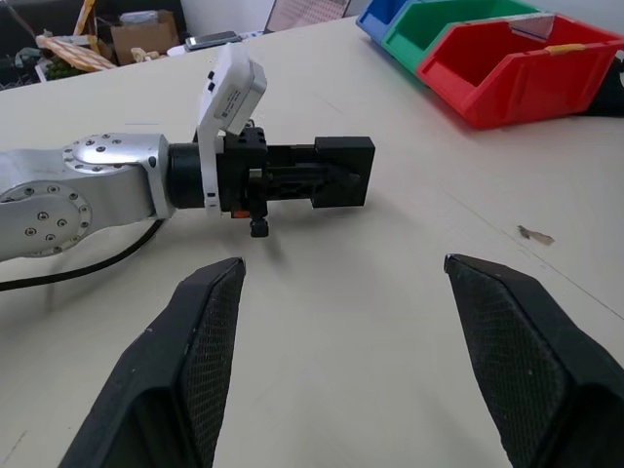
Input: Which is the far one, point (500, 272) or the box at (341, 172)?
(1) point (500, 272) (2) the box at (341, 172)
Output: (2)
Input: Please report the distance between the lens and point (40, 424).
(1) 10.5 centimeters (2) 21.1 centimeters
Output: (2)
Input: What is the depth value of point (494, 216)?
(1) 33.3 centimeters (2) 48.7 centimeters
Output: (1)
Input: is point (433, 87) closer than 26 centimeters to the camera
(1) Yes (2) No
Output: (2)
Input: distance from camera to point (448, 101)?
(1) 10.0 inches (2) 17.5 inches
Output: (2)
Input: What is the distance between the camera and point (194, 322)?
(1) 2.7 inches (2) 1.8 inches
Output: (1)
